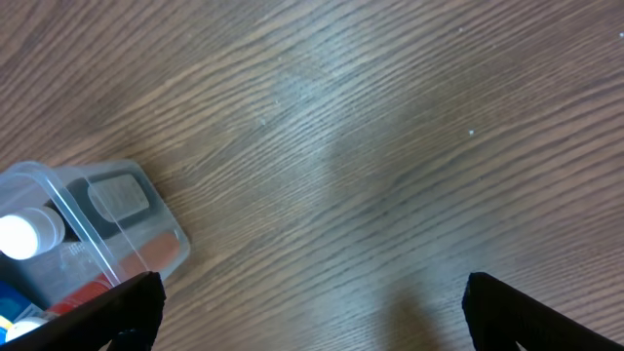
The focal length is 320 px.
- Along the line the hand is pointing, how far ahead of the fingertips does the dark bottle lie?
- Approximately 14.8 centimetres
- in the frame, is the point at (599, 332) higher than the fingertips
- No
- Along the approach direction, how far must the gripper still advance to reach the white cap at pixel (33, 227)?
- Approximately 9.0 centimetres
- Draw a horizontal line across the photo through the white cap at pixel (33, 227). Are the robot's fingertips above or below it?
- Below
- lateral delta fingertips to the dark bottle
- Left 15.6 centimetres
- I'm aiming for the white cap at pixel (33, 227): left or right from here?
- Left
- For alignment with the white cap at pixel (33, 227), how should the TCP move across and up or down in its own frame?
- Left 17.2 centimetres, down 4.0 centimetres
